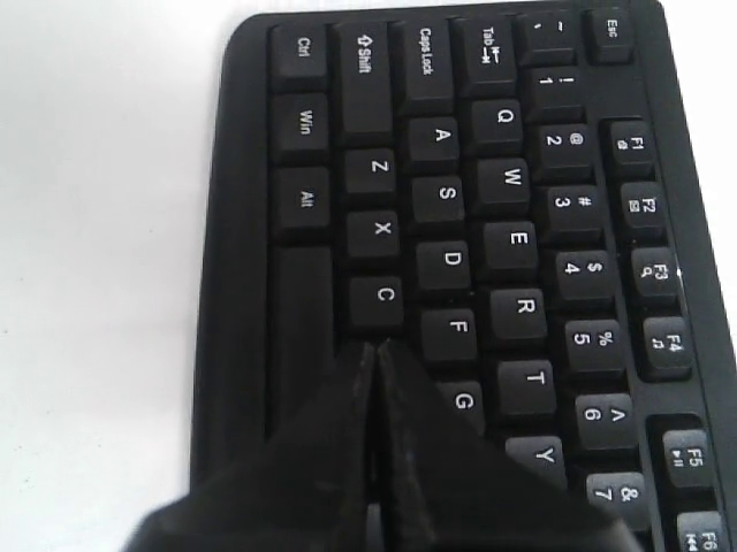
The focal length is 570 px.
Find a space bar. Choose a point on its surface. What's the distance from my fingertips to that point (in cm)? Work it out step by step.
Where the fingertips would meet: at (374, 411), depth ≈ 12.0 cm
Space bar: at (302, 334), depth ≈ 15.1 cm
Forward = object depth - fingertip depth = 15.1 - 12.0 = 3.1 cm
Right of the fingertips ≈ -1.9 cm
Down from the fingertips ≈ -1.2 cm
Distance = √(forward² + right² + down²) = √(3.1² + (-1.9)² + (-1.2)²) = 3.8 cm
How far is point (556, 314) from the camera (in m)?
0.15
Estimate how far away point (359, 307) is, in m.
0.15
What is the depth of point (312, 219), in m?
0.16
